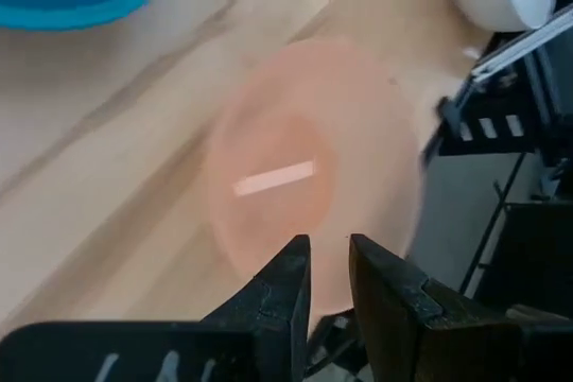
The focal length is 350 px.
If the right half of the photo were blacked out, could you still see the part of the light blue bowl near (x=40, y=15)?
yes
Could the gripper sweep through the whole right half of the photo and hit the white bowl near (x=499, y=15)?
yes
